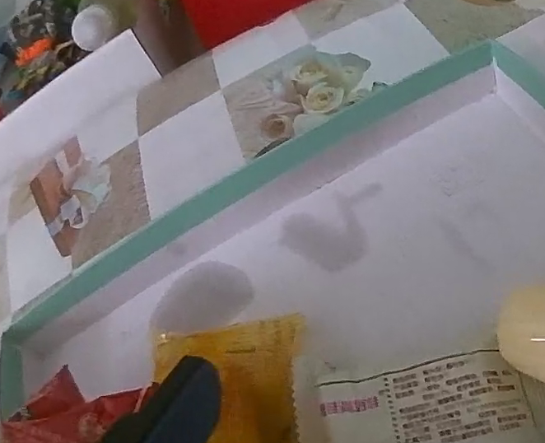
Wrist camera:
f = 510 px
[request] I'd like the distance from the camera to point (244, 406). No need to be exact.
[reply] About 15 centimetres
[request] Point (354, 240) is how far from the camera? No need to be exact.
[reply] About 21 centimetres
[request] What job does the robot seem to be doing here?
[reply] Picking or sorting small packaged items
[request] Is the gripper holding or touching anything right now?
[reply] It doesn't appear to be clearly holding anything, though a dark finger-like shape is in front of the packets.
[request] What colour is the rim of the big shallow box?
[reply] Teal green
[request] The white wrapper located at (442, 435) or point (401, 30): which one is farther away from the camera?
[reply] Point (401, 30)
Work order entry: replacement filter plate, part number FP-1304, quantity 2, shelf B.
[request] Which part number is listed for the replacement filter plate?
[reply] FP-1304
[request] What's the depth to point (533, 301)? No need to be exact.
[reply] About 13 centimetres
